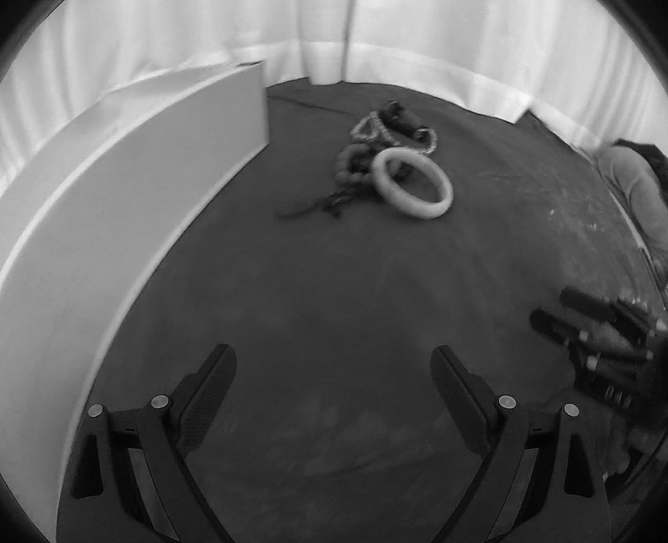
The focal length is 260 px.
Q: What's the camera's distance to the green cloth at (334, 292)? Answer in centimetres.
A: About 16.1 cm
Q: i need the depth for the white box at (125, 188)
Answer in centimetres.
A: About 10.9 cm
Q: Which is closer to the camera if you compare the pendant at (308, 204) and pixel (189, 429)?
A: Pixel (189, 429)
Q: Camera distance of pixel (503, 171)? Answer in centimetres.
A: About 26.1 cm
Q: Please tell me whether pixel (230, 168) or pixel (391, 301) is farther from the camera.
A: Pixel (230, 168)
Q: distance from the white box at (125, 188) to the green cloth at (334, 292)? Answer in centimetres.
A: About 14.6 cm
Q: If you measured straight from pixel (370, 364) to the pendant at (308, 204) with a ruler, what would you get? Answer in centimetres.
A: About 13.1 cm
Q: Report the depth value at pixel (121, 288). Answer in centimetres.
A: About 13.0 cm
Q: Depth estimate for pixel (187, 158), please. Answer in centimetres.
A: About 15.2 cm
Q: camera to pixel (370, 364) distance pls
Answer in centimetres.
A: About 13.8 cm
